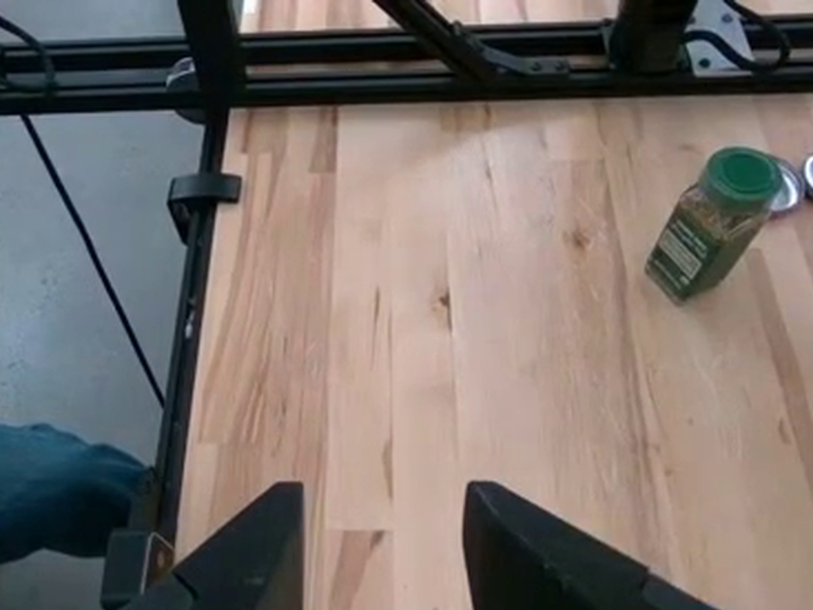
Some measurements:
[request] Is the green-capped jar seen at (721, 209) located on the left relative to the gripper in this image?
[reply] No.
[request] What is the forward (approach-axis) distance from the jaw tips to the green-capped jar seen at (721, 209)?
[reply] 36 centimetres.
